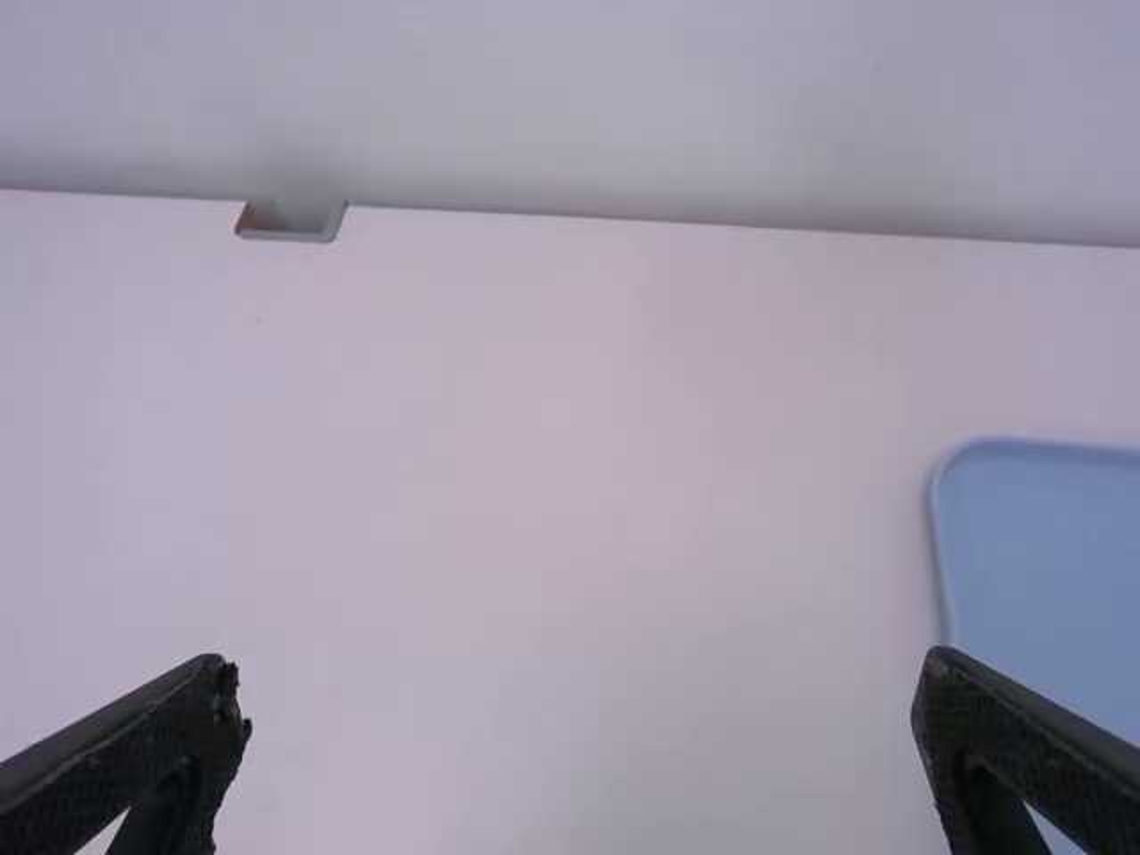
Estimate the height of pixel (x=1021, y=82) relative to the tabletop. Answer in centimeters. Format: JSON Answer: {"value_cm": 8.2}
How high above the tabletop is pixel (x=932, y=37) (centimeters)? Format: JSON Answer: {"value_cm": 10.3}
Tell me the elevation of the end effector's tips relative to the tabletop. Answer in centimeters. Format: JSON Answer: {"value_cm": 20.1}
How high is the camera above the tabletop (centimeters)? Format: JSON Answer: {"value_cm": 30.0}
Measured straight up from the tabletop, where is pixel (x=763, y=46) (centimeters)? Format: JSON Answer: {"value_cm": 9.5}
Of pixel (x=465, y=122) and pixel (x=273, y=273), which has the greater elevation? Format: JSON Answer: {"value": "pixel (x=465, y=122)"}
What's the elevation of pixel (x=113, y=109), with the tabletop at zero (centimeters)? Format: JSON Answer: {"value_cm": 4.4}
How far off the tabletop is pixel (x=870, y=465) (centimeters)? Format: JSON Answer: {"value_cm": 0.0}
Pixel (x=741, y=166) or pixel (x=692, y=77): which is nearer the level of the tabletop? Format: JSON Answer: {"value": "pixel (x=741, y=166)"}
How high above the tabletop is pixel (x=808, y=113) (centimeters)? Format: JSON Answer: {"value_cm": 6.0}
